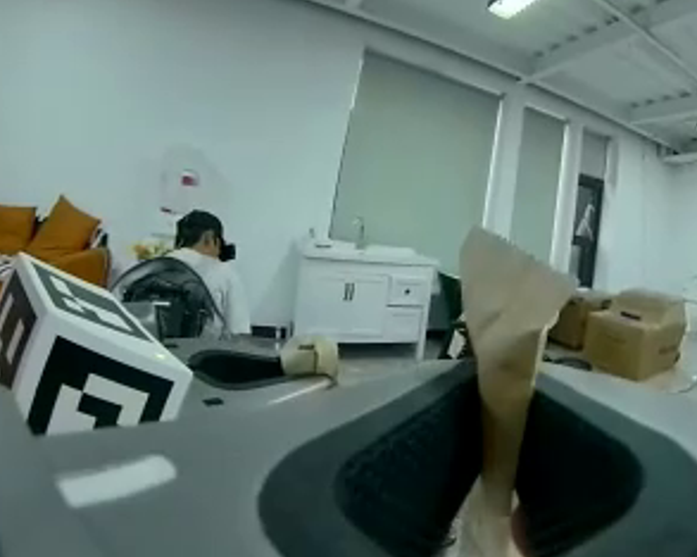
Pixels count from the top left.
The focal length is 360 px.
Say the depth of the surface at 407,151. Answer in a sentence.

It's 3.11 metres away.

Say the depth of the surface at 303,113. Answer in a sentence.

It's 2.78 metres away.

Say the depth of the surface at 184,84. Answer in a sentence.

It's 2.58 metres away.

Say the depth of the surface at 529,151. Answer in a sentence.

It's 3.39 metres away.

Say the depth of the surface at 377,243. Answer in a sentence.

It's 3.23 metres away.

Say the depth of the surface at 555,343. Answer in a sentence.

It's 3.18 metres away.

